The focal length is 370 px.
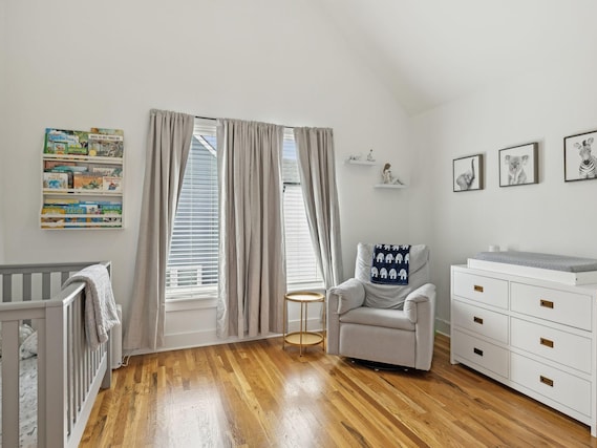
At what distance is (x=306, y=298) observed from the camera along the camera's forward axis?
332 centimetres

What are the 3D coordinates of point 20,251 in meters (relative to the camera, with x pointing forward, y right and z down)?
(2.87, -2.12, 0.21)

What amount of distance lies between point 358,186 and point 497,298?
6.12 ft

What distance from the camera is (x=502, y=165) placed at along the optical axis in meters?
3.07

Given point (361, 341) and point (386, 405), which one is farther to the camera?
point (361, 341)

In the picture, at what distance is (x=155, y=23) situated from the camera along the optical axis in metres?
3.25

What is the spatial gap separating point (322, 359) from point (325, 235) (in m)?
1.19

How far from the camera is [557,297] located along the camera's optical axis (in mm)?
2159

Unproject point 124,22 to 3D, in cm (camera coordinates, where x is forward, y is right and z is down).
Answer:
(316, -147, -170)

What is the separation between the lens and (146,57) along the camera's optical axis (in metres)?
3.21

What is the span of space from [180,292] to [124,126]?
1517 mm

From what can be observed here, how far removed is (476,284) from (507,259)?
30cm

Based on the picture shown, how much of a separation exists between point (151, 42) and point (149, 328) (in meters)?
2.46

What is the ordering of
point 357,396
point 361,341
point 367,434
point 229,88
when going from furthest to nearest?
point 229,88 > point 361,341 > point 357,396 > point 367,434

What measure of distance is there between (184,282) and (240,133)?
1.47 metres

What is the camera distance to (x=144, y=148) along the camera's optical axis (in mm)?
3196

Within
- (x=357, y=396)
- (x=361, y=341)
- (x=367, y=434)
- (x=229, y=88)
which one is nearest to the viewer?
(x=367, y=434)

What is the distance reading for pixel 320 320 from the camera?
386 centimetres

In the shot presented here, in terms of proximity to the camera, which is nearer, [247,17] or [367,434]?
[367,434]

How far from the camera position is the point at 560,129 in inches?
103

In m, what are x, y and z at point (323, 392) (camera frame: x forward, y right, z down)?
(2.48, 0.17, 1.14)

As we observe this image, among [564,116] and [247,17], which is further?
[247,17]

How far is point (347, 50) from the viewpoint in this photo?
3.93 meters
